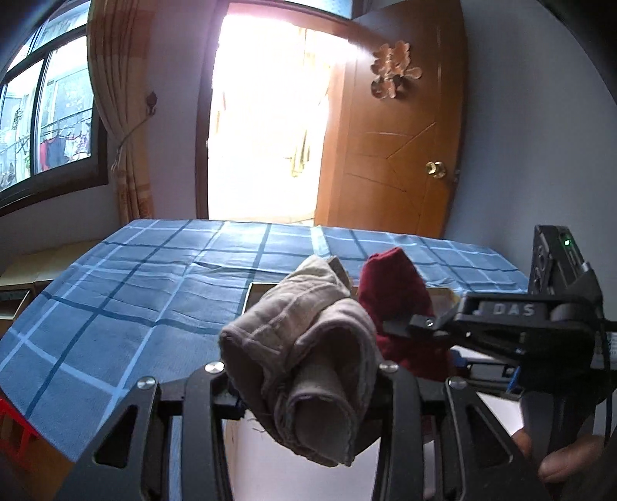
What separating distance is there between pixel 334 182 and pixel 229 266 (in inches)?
42.70

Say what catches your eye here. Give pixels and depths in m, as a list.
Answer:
- rolled beige underwear [304, 358]: 0.074 m

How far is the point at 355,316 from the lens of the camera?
0.256 feet

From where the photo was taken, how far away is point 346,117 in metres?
1.10

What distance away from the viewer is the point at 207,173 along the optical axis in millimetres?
1092

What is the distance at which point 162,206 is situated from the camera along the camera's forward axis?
1062 mm

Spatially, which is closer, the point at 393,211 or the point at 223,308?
the point at 223,308

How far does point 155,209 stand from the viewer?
41.23 inches

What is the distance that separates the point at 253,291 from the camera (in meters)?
0.30

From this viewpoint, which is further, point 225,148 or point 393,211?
point 225,148

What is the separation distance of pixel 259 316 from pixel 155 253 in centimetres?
40.9

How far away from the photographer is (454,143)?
25.44 inches

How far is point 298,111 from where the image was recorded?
5.535 feet

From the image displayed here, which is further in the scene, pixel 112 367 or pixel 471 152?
pixel 471 152

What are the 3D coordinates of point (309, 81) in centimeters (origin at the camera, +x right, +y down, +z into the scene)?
(5.4, -151.7, 155.6)

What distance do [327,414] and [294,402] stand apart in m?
0.01

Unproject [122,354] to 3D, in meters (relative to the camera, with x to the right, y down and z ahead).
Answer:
(-0.193, 0.098, 0.185)

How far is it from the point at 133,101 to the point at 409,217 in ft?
4.48
